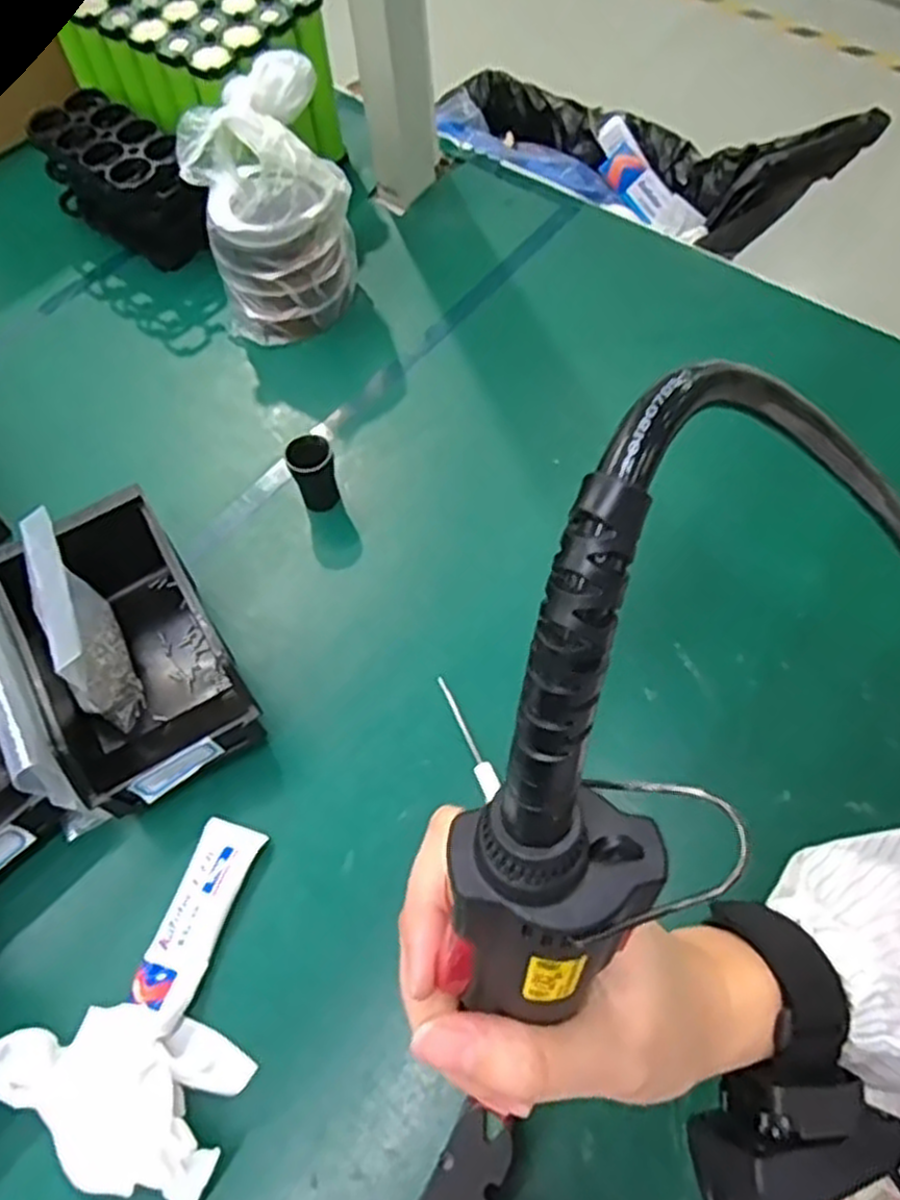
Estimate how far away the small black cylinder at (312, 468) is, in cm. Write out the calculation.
Opposite edges: (302, 435), (327, 511)
Physical size ≈ 5.6 cm
Apparent size = √((327 - 302)² + (511 - 435)²) = 80 px
Focal length ≈ 790 px
Depth = focal length × physical size / apparent size = 790 × 5.6 / 80 = 55.3 cm
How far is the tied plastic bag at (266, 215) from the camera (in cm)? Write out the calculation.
Opposite edges: (232, 76), (313, 334)
Physical size ≈ 21.0 cm
Apparent size = √((313 - 232)² + (334 - 76)²) = 270 px
Depth = focal length × physical size / apparent size = 790 × 21.0 / 270 = 61.4 cm
